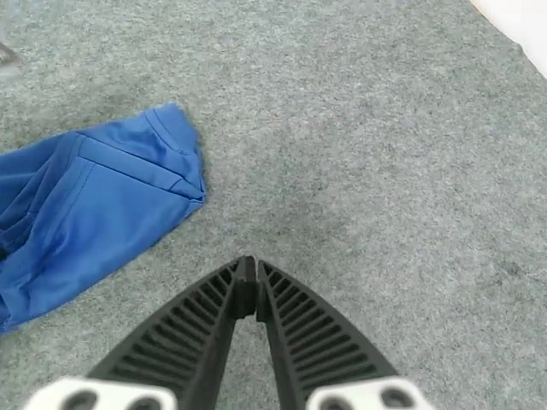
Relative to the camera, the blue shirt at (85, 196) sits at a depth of 282mm.
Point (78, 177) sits 286mm from the camera.
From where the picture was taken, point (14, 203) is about 276mm away.
